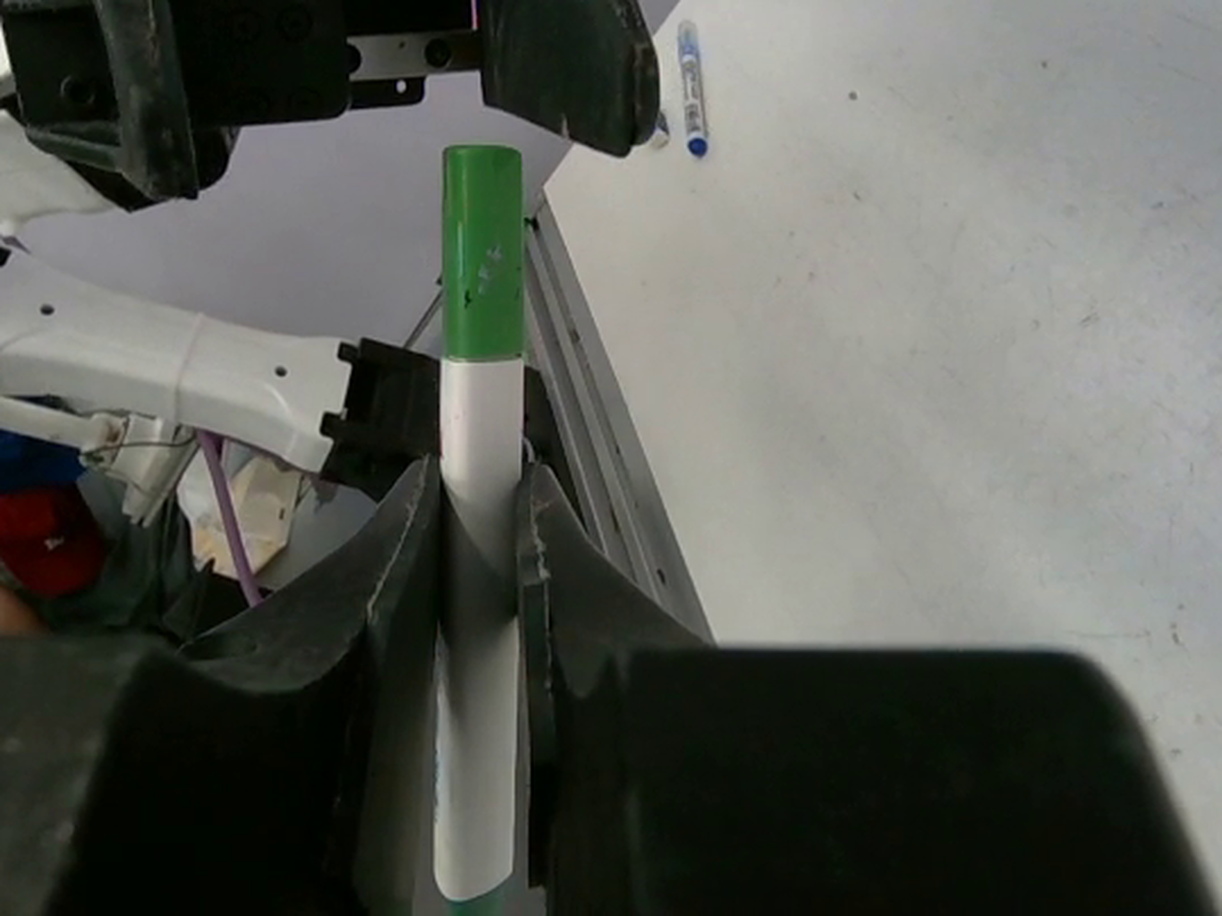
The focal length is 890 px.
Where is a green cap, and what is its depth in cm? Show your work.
Pixel: (484, 214)
Endpoints: (484, 146), (484, 359)
Size in the image = 359 − 146 = 213 px
Actual size ≈ 3.0 cm
Depth = focal length × actual size ÷ size in the image = 890 × 3.0 ÷ 213 = 12.5 cm
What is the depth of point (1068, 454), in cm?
30.3
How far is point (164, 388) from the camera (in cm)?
45.8
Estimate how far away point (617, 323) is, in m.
0.577
